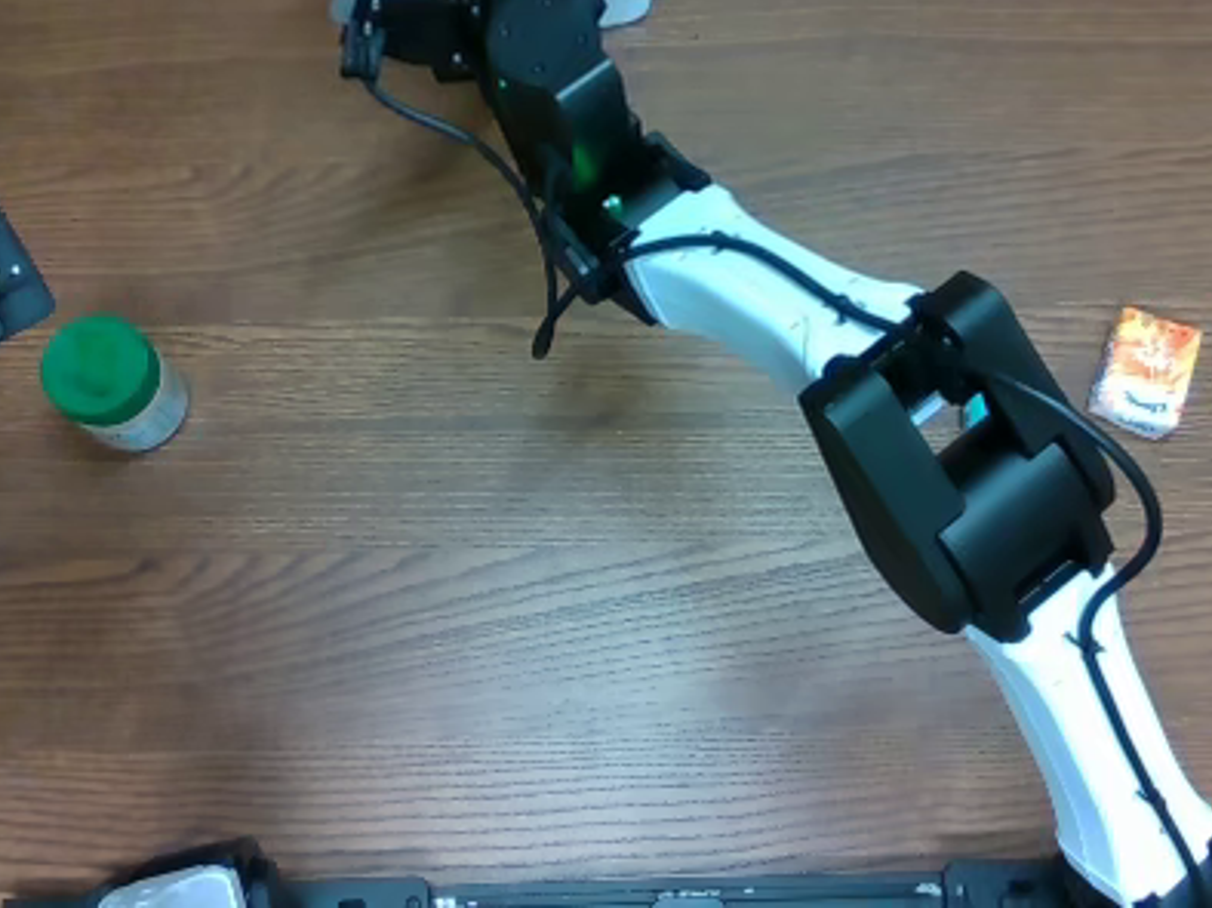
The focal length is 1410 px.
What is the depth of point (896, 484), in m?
0.551
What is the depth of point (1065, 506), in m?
0.572
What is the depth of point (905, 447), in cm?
55.2
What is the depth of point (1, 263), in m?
0.550
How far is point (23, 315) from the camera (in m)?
0.555
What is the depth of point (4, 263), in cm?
55.0
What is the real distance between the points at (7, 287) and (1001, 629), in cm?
42.0
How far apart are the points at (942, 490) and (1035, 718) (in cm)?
14.4
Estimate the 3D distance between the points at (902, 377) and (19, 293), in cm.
35.7
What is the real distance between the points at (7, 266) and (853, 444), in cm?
33.8
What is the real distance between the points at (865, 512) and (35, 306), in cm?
34.4
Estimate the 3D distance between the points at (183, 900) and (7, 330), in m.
0.267
